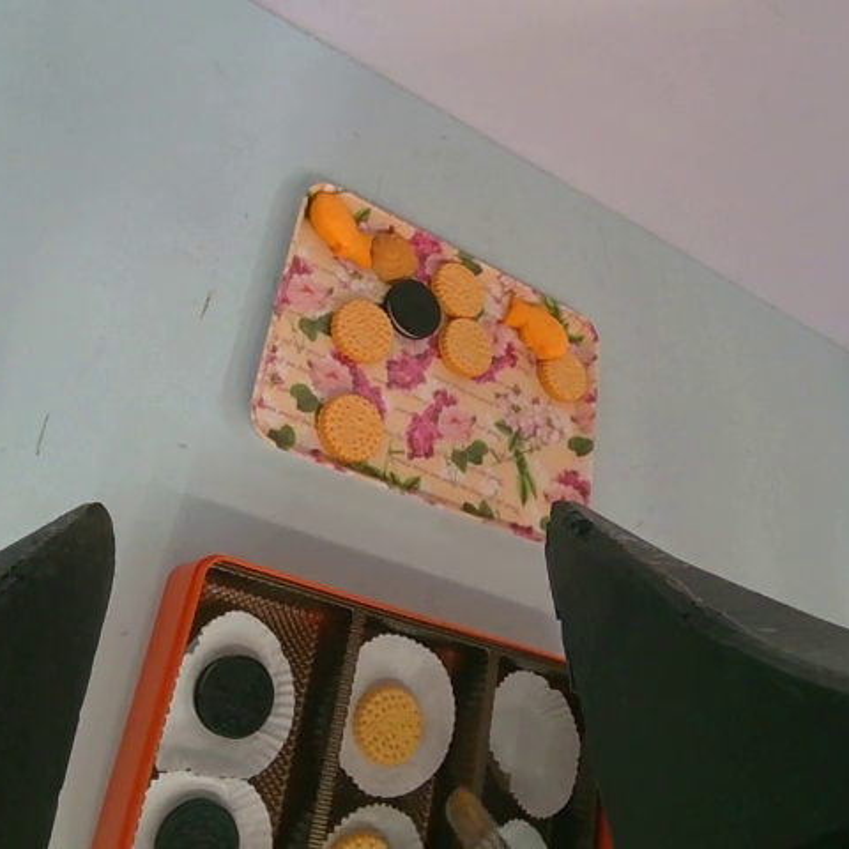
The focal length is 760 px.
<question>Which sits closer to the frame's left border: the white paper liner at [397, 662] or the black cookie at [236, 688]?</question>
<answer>the black cookie</answer>
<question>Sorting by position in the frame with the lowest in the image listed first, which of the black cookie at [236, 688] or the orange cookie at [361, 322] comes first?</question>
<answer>the black cookie</answer>
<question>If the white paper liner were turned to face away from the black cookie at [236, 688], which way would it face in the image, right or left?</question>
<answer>right</answer>
